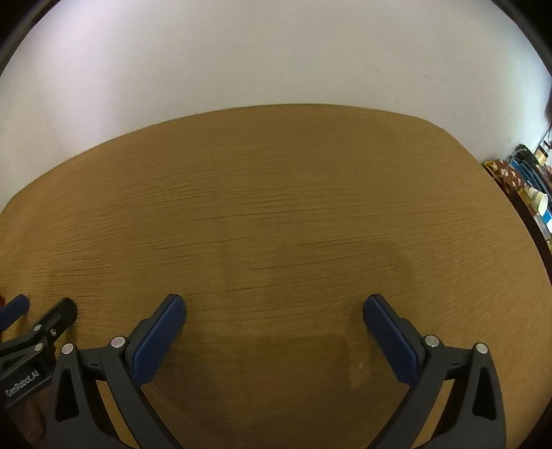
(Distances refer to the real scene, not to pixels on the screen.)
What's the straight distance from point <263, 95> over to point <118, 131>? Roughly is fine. Around 269 millimeters, point to point.
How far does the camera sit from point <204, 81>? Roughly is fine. That's 255 millimeters.
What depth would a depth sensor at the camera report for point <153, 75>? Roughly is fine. I'd say 219 millimeters.
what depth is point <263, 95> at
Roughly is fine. Roughly 294 millimeters from the viewpoint.
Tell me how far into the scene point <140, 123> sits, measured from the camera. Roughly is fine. Maybe 279 millimeters.
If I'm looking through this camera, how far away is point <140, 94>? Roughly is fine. 237 millimeters from the camera.
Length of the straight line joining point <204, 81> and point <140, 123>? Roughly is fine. Just about 134 millimeters.
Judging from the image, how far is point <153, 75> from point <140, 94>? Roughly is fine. Somewhere around 40 millimeters.
